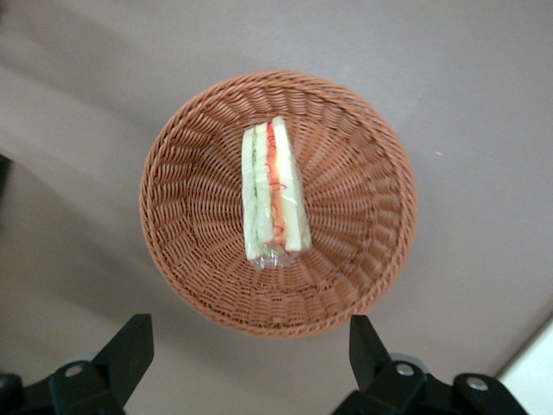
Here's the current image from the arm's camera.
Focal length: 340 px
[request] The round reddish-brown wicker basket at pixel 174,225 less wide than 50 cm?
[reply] Yes.
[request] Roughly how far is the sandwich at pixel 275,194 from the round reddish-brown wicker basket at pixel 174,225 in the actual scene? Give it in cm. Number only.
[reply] 15.3
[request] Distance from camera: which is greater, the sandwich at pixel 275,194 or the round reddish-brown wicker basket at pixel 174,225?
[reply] round reddish-brown wicker basket
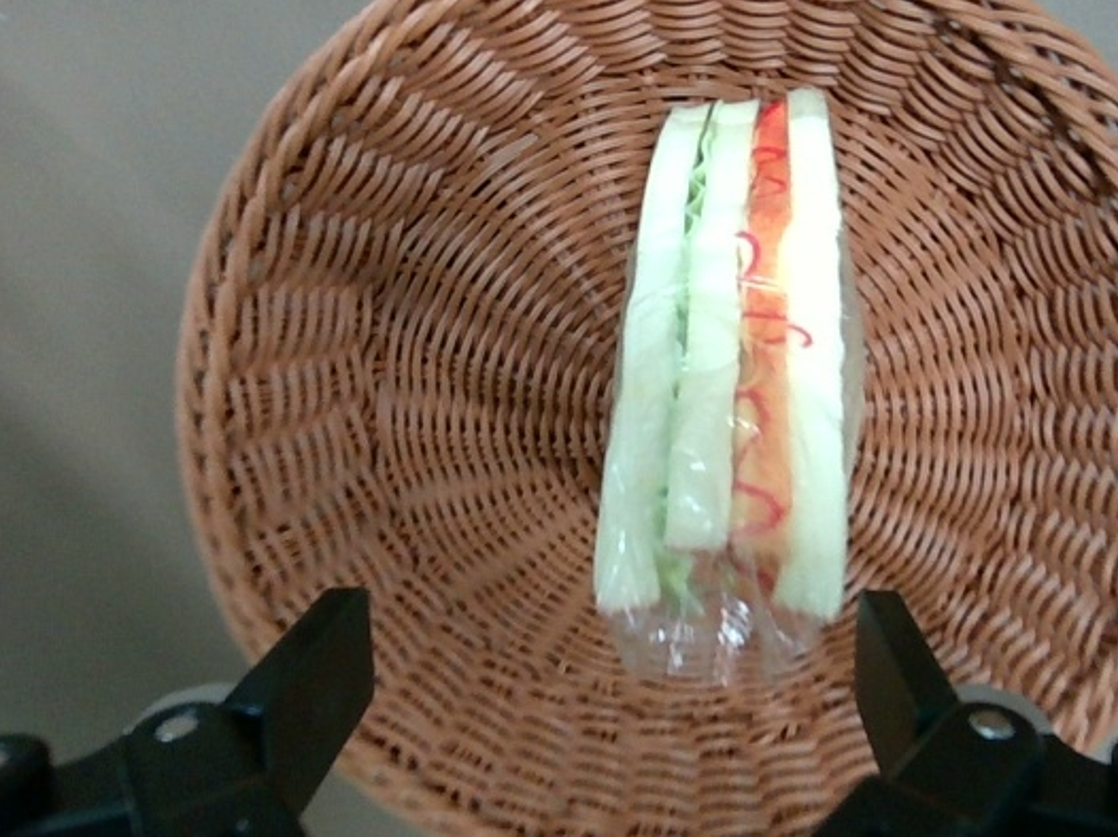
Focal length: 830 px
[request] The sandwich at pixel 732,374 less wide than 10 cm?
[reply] Yes.
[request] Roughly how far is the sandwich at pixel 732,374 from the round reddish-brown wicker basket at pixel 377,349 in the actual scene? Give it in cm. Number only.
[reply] 14.4
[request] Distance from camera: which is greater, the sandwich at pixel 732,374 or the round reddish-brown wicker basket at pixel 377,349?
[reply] round reddish-brown wicker basket
